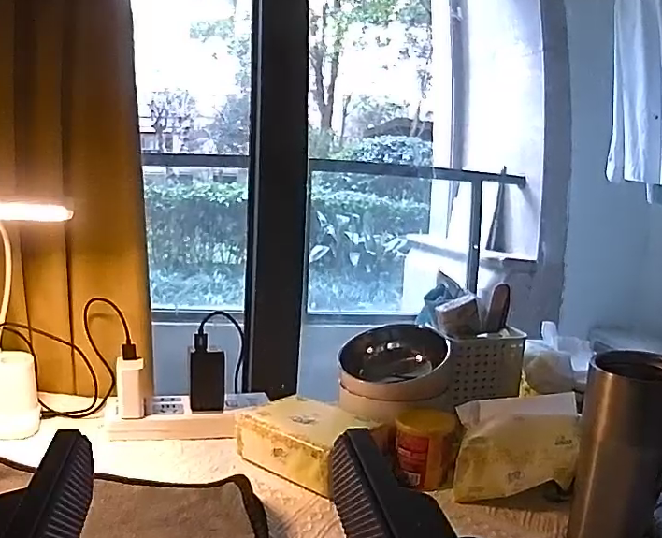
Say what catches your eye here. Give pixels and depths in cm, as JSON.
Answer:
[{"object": "steel tumbler", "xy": [627, 454], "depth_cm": 36.7}, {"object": "power strip", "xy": [183, 412], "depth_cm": 60.0}]

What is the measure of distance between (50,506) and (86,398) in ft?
2.066

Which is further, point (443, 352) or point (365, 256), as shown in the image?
point (365, 256)

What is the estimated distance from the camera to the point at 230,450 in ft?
1.883

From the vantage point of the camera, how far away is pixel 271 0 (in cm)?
72.8

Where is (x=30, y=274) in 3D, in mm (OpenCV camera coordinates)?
(-349, 5, 609)

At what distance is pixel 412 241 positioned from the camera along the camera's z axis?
2557 mm

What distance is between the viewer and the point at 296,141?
2.490ft

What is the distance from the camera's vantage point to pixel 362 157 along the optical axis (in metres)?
2.416

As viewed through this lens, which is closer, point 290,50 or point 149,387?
point 149,387

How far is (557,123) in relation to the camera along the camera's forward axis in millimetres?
2265

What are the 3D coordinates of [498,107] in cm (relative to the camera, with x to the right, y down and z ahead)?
(74.5, -68.8, 236.0)

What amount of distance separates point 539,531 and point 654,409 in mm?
145

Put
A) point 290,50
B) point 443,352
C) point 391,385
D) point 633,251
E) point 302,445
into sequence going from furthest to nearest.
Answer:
point 633,251 → point 290,50 → point 443,352 → point 391,385 → point 302,445

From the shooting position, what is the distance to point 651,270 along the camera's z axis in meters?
2.075

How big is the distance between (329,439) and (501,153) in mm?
2185

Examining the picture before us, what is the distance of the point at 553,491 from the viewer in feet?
1.618

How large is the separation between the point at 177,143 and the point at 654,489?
0.732 meters
